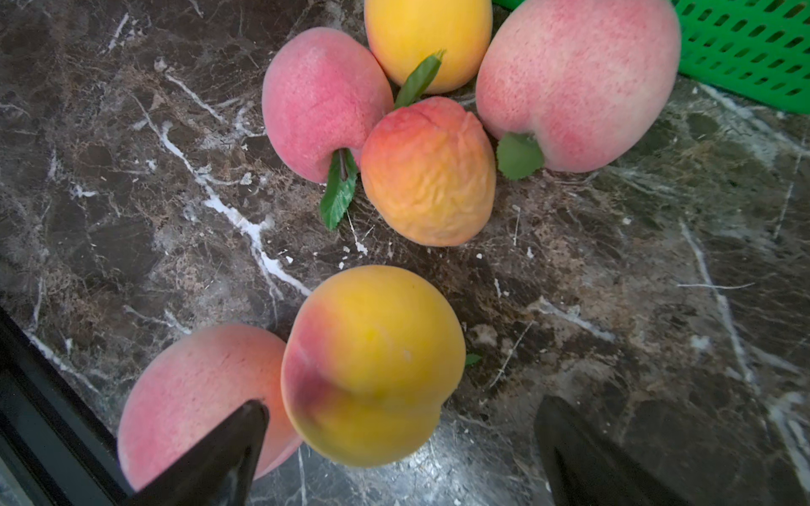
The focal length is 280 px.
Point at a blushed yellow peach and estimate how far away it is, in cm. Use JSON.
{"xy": [372, 363], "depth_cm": 10.0}
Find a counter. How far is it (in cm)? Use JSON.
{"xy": [613, 307], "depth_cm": 15.9}
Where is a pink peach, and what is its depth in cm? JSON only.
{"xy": [197, 394], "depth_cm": 11.5}
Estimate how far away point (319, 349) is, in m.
0.106
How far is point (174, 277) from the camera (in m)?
0.212
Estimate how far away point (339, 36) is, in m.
0.148
